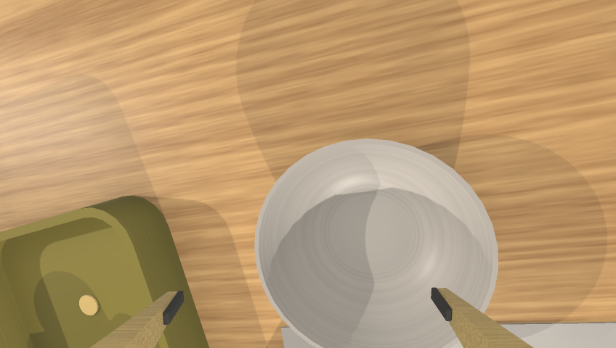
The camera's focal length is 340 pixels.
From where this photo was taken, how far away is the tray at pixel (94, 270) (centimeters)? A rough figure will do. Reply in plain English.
From the lens, the tray at pixel (94, 270) is about 32cm away.

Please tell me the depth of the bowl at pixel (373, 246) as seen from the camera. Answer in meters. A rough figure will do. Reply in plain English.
From the lens, the bowl at pixel (373, 246) is about 0.25m away.

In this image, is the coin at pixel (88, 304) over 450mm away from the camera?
no

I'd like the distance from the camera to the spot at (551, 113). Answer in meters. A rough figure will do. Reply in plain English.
The spot at (551, 113) sits 0.22m from the camera.

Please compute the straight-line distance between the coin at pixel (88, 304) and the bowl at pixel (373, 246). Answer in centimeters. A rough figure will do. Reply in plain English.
The straight-line distance between the coin at pixel (88, 304) and the bowl at pixel (373, 246) is 28cm.

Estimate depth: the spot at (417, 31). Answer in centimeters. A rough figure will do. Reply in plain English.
The spot at (417, 31) sits 23cm from the camera.

